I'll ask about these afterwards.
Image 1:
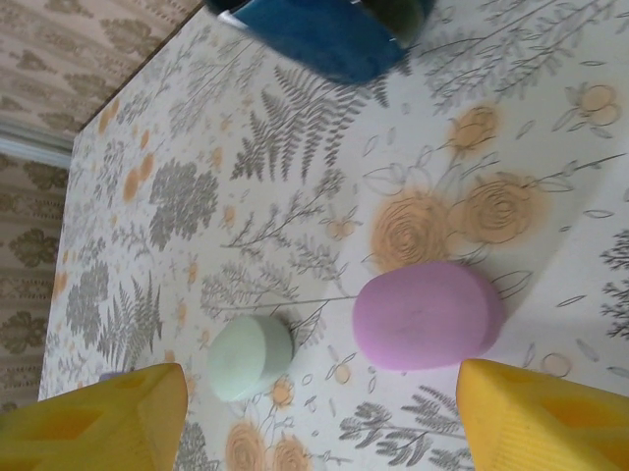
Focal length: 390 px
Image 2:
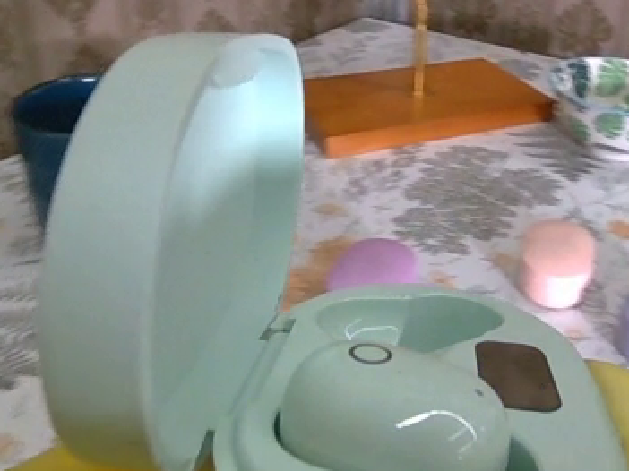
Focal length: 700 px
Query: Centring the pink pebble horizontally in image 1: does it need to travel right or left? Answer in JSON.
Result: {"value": "left"}
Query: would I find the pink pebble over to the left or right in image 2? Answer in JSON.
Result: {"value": "right"}
